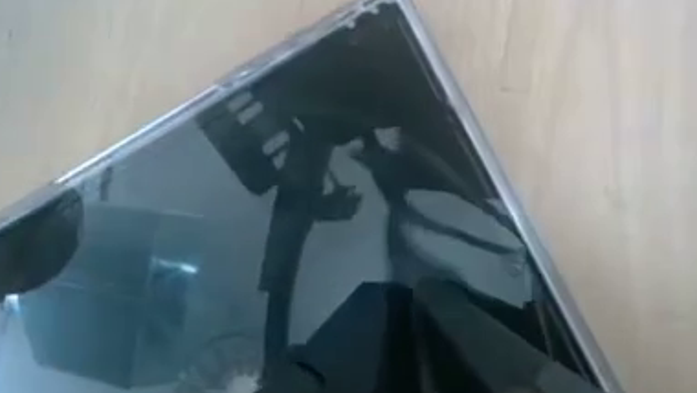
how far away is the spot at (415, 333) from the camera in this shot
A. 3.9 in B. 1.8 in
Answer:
A
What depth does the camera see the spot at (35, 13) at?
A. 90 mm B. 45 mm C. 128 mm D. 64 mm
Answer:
C
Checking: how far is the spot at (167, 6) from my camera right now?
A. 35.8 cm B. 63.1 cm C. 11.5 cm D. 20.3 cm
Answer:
C
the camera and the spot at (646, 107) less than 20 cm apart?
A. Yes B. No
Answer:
A
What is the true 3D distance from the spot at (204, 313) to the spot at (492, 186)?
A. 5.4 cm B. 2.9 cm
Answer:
A
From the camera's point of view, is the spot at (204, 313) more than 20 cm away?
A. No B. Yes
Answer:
A
